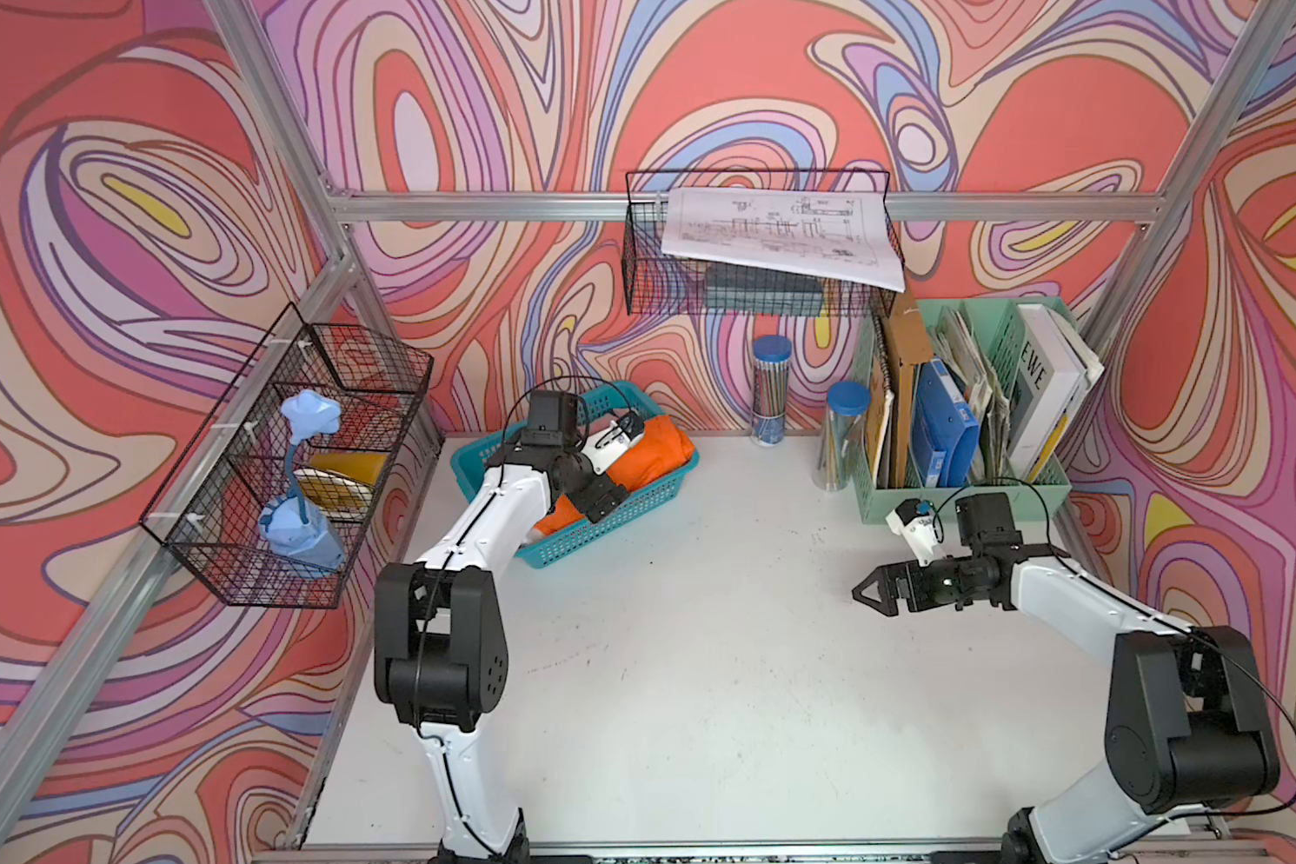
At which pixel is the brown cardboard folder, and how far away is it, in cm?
(907, 329), 90.3 cm
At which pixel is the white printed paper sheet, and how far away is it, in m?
(825, 235), 0.846 m
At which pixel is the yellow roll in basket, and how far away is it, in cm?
(336, 483), 71.5 cm
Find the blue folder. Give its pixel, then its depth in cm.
(947, 431), 97.2 cm
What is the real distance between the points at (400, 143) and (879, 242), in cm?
65.6
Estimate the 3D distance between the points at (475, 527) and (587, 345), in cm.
60.3
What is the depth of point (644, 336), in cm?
110.3
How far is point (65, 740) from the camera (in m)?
0.519
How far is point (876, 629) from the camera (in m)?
0.975
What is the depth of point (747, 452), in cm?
122.4
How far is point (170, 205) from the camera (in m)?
0.662
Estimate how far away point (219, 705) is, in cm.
73.0
